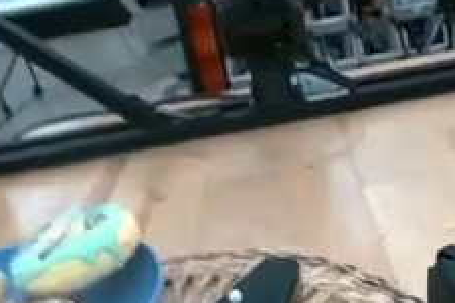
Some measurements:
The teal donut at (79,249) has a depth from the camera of 0.39m.
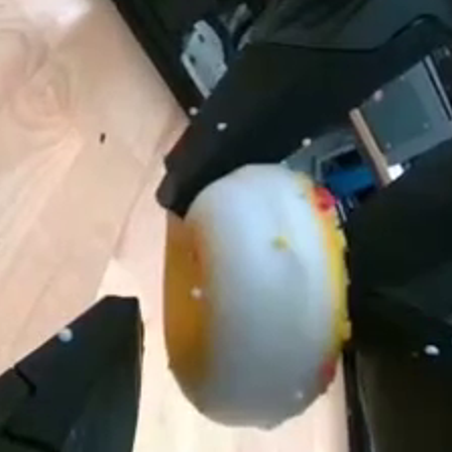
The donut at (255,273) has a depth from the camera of 0.09m.
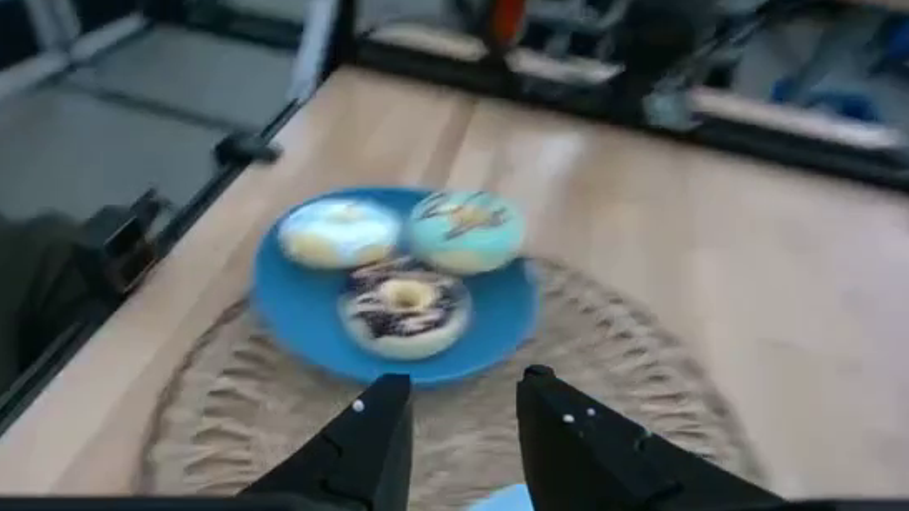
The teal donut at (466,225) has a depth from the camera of 0.37m.
